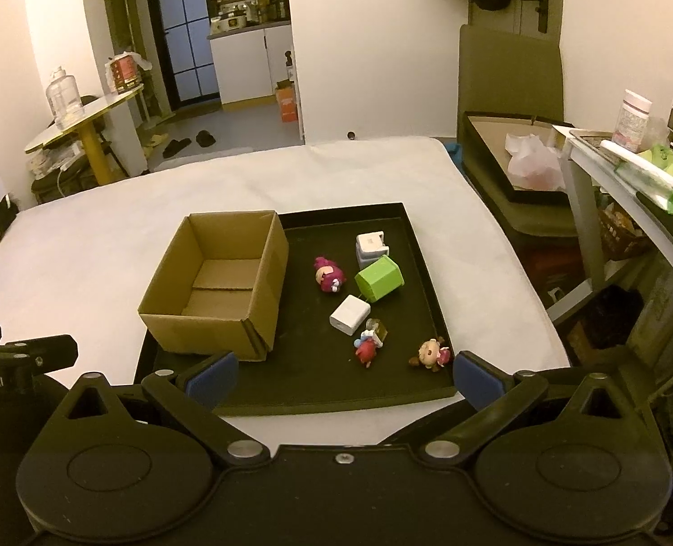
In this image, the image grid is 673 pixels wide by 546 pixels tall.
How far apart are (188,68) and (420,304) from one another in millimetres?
3273

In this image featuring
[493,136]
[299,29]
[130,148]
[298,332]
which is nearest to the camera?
[298,332]

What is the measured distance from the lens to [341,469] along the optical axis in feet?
0.167

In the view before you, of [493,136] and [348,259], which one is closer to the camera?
[348,259]

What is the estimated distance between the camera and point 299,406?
334mm

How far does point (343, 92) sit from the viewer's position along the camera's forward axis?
1496mm

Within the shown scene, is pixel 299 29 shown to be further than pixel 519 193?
Yes

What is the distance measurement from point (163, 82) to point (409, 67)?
2.456 metres

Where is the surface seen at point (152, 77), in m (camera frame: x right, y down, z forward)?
(-1.750, -1.842, 2.429)

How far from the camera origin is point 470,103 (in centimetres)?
77.5

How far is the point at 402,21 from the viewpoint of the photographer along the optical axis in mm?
1229

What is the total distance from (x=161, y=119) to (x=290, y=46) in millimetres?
1418

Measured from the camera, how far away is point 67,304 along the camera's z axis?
48.5cm

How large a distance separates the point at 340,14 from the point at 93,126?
3.783 ft

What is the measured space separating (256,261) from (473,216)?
376 millimetres

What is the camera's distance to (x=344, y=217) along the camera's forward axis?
0.555 metres

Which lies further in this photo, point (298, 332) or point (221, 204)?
point (221, 204)

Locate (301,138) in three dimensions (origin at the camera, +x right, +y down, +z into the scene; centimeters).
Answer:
(-21.0, -80.1, 188.0)

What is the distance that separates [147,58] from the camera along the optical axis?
232.2 cm

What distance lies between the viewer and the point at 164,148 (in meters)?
2.059

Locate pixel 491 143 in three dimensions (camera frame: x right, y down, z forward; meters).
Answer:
(0.368, -0.309, 0.697)

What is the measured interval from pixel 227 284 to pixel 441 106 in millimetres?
1574

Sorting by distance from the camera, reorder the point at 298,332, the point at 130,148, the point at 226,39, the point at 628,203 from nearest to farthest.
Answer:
1. the point at 628,203
2. the point at 298,332
3. the point at 130,148
4. the point at 226,39
